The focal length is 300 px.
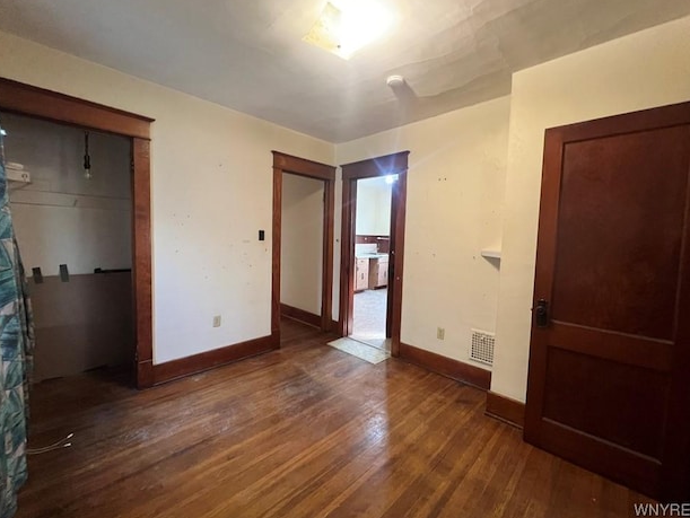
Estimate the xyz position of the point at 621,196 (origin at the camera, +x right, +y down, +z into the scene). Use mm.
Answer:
(1493, -336, 1586)

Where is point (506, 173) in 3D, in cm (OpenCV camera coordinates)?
(121, -65, 221)

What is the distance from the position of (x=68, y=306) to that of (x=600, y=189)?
13.5ft

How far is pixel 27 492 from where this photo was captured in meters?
1.49

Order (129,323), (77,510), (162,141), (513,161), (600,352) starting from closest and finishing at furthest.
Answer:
(77,510) → (600,352) → (513,161) → (162,141) → (129,323)

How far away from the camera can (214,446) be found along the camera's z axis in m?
1.85

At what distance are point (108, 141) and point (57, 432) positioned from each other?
96.6 inches

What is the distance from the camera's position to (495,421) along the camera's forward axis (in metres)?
2.15

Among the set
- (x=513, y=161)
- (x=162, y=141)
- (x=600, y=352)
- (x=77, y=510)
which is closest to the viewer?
(x=77, y=510)

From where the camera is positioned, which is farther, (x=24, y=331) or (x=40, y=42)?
(x=40, y=42)

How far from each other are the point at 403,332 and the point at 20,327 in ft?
9.15

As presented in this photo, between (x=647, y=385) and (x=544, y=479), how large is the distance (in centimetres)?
74

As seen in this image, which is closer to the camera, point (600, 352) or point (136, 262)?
point (600, 352)

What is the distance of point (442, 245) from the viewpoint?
9.26ft

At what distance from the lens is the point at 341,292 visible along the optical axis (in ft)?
12.7

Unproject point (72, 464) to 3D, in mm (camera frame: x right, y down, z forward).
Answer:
(-1511, 1140, 1670)

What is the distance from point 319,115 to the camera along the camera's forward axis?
286 centimetres

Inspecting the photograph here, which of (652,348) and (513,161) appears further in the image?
(513,161)

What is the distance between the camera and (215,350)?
113 inches

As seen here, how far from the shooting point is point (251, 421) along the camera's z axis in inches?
82.4

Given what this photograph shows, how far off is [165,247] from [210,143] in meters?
1.01

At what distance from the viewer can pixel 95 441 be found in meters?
1.85

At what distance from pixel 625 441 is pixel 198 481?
2.32 metres
